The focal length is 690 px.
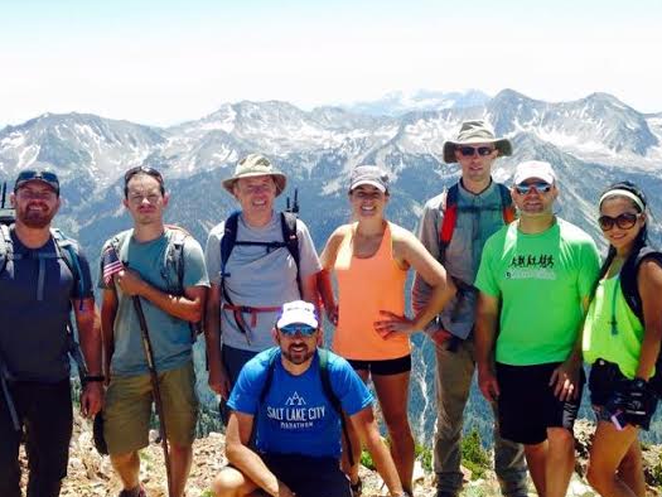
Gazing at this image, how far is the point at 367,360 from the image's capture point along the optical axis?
29.5 ft

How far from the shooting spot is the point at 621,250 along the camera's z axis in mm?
7312

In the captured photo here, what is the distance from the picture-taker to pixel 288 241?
9.01 meters

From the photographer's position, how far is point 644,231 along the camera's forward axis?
23.6 feet

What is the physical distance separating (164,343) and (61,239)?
68.3 inches

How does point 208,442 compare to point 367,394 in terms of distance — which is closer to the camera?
point 367,394

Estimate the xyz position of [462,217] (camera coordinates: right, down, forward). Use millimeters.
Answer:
(1797, -420, 9333)

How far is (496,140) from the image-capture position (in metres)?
9.24

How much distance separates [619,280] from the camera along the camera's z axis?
7071mm

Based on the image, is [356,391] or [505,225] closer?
[356,391]

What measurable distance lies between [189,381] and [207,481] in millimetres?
3860

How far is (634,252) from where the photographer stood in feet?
23.1

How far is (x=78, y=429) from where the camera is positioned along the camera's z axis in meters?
21.8

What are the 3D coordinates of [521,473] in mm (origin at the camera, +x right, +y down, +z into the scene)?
(2637, 3121, 9244)

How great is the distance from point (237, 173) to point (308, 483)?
3910 mm

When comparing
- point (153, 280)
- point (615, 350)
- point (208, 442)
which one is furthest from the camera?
point (208, 442)

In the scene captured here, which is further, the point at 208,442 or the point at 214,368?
the point at 208,442

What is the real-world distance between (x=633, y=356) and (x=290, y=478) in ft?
13.4

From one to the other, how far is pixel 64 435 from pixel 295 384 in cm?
292

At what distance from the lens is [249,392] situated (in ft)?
25.3

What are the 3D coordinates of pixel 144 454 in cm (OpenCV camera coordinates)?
(-364, 405, 1367)

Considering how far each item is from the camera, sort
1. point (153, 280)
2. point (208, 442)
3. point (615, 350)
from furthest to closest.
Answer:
point (208, 442) > point (153, 280) > point (615, 350)

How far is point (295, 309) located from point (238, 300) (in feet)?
5.27
